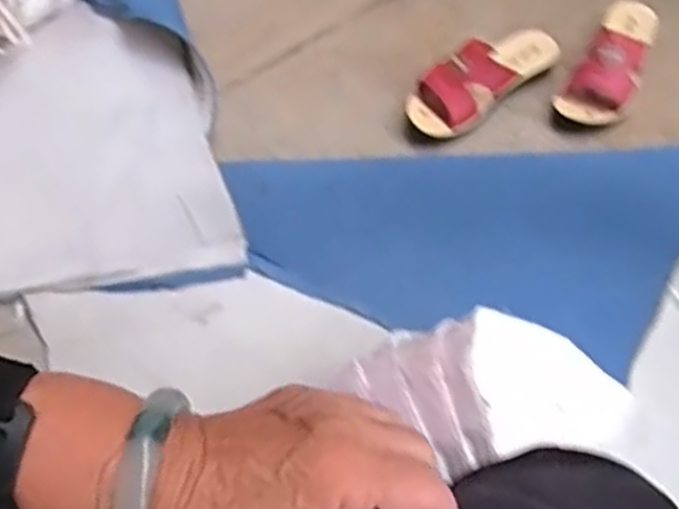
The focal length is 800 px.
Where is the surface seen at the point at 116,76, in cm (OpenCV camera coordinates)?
(-27.5, -22.0, 99.6)

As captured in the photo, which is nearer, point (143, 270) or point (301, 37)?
point (143, 270)

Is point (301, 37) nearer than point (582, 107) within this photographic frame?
No

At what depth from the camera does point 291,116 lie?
40.96 inches

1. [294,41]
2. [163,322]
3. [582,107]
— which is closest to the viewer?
[163,322]

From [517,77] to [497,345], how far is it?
18.04 inches

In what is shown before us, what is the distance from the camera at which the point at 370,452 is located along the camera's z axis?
289mm

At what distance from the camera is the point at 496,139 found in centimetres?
99.7

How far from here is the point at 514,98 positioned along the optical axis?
1.020 meters

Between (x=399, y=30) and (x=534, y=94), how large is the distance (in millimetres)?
223

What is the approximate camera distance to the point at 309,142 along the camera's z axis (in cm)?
102.0

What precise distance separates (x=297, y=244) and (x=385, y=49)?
35.8cm

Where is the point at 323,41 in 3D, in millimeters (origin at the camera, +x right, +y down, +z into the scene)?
(-22, -296, 1109)

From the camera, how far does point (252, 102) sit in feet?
3.437

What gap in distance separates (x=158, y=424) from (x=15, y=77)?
0.890 metres

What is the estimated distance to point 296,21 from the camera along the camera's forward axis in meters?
1.117

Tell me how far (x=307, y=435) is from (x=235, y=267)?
24.88 inches

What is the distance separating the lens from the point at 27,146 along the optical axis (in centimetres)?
97.8

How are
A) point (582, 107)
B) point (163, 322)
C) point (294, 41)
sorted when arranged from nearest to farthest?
point (163, 322), point (582, 107), point (294, 41)

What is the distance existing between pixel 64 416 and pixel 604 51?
885mm

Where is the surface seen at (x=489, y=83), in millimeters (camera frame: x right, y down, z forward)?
(189, -217, 1009)

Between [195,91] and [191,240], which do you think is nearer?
[191,240]

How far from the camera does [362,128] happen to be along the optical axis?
1.034 meters
